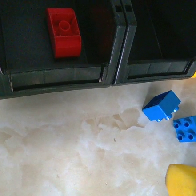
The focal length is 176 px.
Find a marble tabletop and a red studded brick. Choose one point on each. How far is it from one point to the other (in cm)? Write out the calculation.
Marble tabletop: at (71, 146), depth ≈ 19.7 cm
Red studded brick: at (64, 32), depth ≈ 20.0 cm
Offset across the image ≈ 13.0 cm
Depth offset = 20.0 − 19.7 = 0.3 cm
Distance = √(offset across the image² + depth offset²) = √(13.0² + 0.3²) = 13.0 cm
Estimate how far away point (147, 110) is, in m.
0.225
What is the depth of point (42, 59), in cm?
20.8
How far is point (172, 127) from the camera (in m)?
0.241
